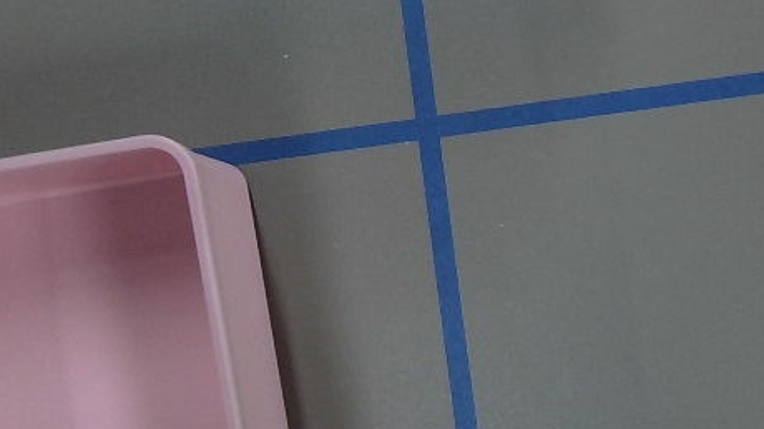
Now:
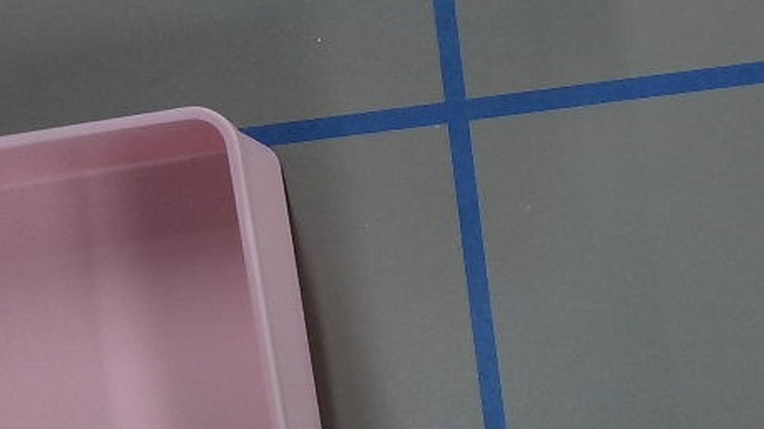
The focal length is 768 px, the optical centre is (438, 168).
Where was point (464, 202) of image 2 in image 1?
[436, 220]
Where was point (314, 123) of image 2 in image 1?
[282, 141]
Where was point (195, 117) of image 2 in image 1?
[151, 145]
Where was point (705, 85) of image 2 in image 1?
[679, 100]
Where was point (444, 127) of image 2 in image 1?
[415, 144]
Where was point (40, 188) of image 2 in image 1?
[1, 210]
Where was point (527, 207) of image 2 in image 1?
[500, 224]
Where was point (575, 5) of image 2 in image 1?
[547, 19]
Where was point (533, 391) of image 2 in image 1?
[508, 412]
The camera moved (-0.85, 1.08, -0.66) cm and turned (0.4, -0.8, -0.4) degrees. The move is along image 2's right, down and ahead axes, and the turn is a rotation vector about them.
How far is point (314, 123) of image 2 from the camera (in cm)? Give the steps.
In image 1: (282, 141)
Lens distortion: small
With the camera's turn undone = (282, 141) rotated by (-0.4, 0.8, 0.4) degrees = (293, 145)
Parallax in y = 145 - 123 = 22 px
Pixels from centre = 145 - 168 = -23 px
Depth = (focal length * move down - pixels from centre * move ahead) / parallax = (768 * 1.08 - (-23) * (-0.66)) / 22 = (829.44 - 15.18) / 22 = 814.26 / 22 = 37.0 cm
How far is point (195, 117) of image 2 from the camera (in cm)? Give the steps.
In image 1: (151, 145)
Lens distortion: small
With the camera's turn undone = (151, 145) rotated by (-0.4, 0.8, 0.4) degrees = (163, 149)
Parallax in x = 163 - 195 = -32 px
Pixels from centre = 163 - 438 = -275 px
Depth = (focal length * move right - pixels from centre * move ahead) / parallax = (768 * (-0.85) - (-275) * (-0.66)) / (-32) = (-652.8 - 181.5) / (-32) = -834.3 / (-32) = 26.1 cm
